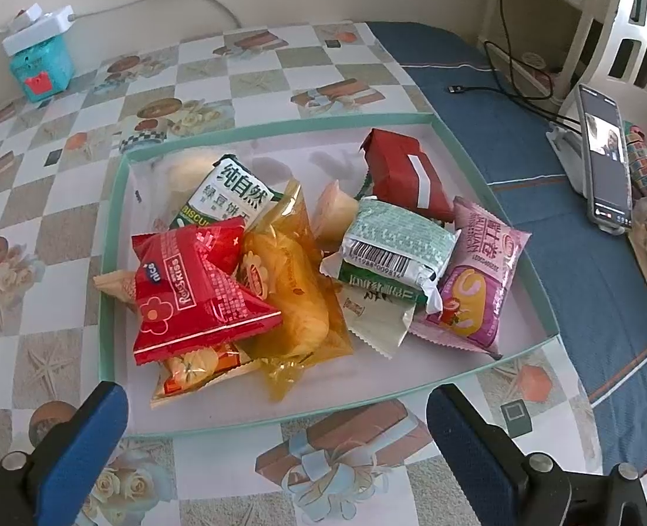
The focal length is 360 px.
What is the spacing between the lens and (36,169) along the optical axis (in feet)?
0.982

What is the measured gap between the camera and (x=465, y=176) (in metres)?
0.297

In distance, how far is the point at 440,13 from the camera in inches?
20.45

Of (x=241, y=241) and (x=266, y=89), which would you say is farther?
(x=266, y=89)

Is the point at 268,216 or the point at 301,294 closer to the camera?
the point at 301,294

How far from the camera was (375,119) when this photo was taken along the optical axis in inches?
12.36

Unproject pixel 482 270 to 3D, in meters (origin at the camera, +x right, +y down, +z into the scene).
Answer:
(0.100, 0.004, 0.212)

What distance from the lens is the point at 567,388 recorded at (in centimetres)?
21.0

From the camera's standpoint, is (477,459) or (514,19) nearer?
(477,459)

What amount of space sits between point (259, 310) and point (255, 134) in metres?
0.186

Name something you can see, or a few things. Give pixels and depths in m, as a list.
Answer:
- yellow bag (292, 287): 0.191 m
- red packet (198, 290): 0.163 m
- pink packet (482, 275): 0.211 m
- mint-green pack (397, 240): 0.205 m
- green biscuit pack (230, 199): 0.217 m
- green-rimmed tray (108, 340): 0.201 m

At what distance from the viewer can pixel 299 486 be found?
17.4cm

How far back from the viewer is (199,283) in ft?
0.536

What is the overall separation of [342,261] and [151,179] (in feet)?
0.501

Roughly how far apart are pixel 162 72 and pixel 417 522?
54.0 cm

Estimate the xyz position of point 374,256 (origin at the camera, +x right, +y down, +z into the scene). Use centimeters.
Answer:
(2.8, -0.4, 19.9)

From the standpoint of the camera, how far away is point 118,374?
0.198m

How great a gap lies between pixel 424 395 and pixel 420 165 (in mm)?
156
